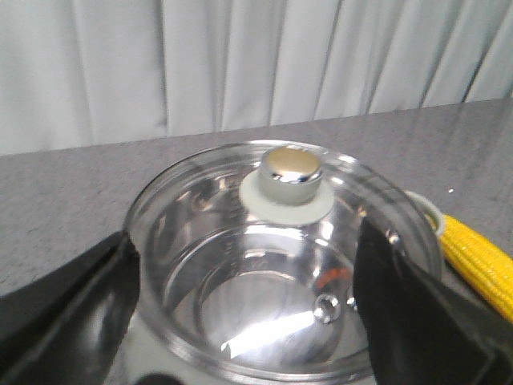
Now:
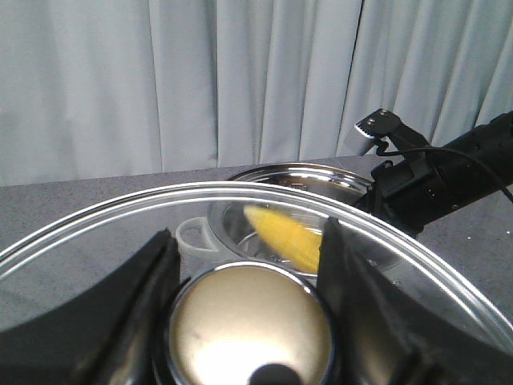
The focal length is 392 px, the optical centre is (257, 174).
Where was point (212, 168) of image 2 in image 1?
[160, 139]
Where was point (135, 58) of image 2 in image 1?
out of view
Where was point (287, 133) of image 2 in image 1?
[255, 92]
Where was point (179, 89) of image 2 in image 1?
[107, 34]
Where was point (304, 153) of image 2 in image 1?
[277, 115]
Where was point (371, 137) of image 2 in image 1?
moved
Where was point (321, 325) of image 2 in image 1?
moved
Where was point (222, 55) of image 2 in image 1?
out of view
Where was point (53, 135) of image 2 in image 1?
out of view
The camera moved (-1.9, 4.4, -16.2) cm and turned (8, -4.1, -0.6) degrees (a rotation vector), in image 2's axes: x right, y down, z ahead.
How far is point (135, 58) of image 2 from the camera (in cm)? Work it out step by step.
Match in image 1: out of view, so can't triangulate
Depth by eye ≈ 69.1 cm
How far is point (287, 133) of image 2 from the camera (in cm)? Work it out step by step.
Match in image 1: (255, 92)
Lens distortion: small
Without the rotation = (255, 92) rotated by (-8, 4.1, 0.6) degrees = (283, 148)
Disparity in y = 148 - 133 = 15 px
Pixels from centre = 148 - 174 = -26 px
Depth = (focal length * move down - pixels from centre * move ahead) / disparity = (392 * 4.4 - (-26) * (-16.2)) / 15 = (1724.8 - 421.2) / 15 = 1303.6 / 15 = 86.9 cm
